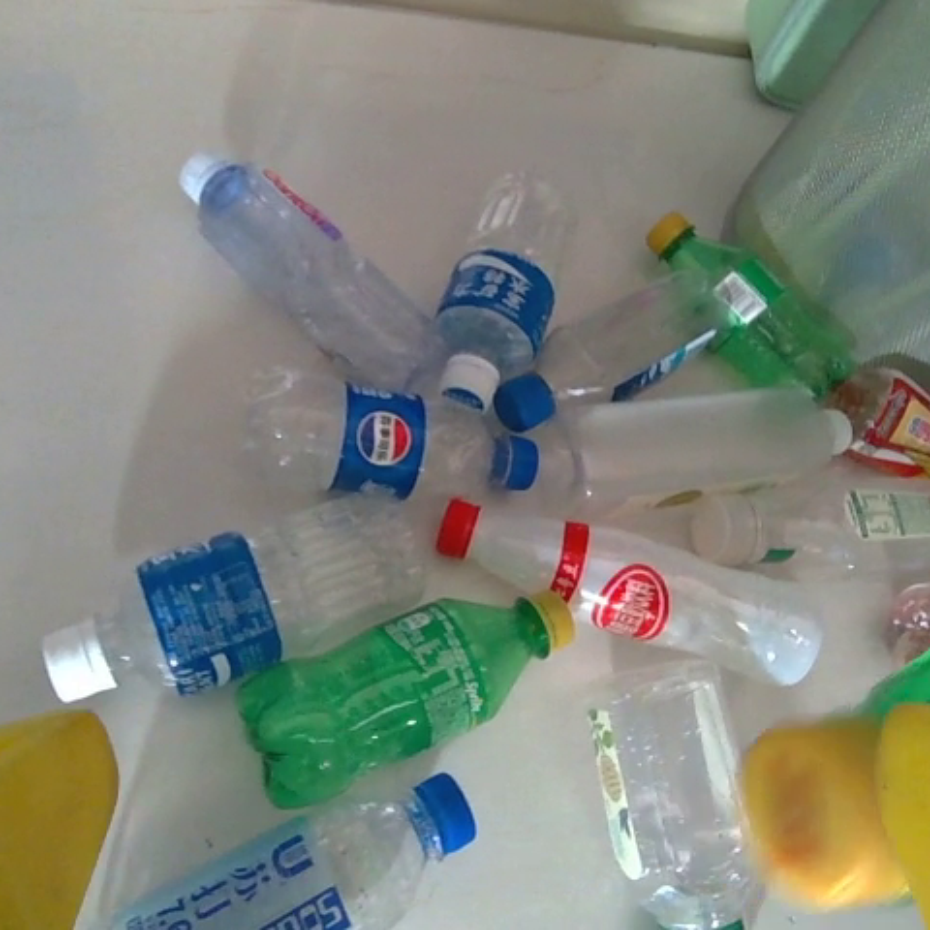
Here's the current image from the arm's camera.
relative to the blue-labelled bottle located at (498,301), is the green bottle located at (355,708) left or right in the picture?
left
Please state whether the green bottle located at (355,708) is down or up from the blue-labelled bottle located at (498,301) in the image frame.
down
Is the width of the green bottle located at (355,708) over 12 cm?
no
